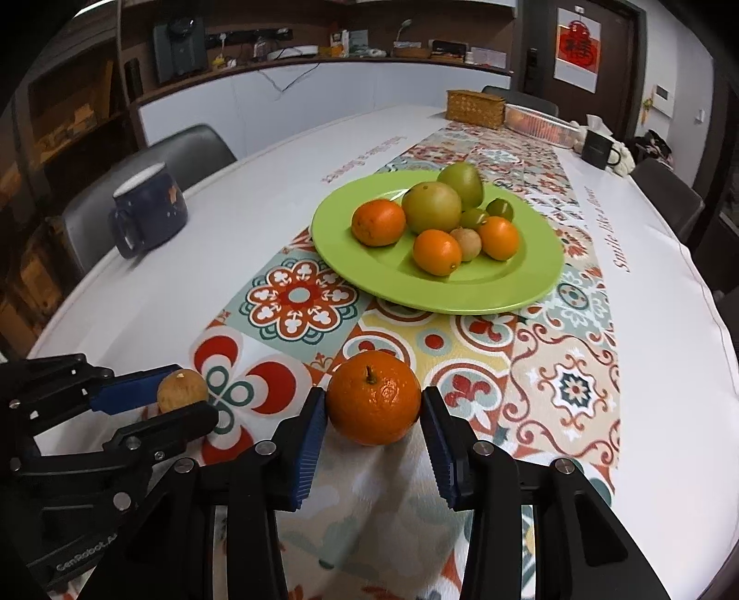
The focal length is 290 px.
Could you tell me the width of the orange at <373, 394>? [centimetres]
About 3.7 centimetres, judging by the image.
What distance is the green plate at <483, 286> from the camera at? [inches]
Roughly 7.2 inches.
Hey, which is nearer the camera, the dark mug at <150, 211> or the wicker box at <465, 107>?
The dark mug is closest.
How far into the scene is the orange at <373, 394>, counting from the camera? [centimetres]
It's 10.0 centimetres away.
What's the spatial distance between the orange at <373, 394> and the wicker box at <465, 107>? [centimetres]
Best guess: 83.8 centimetres.
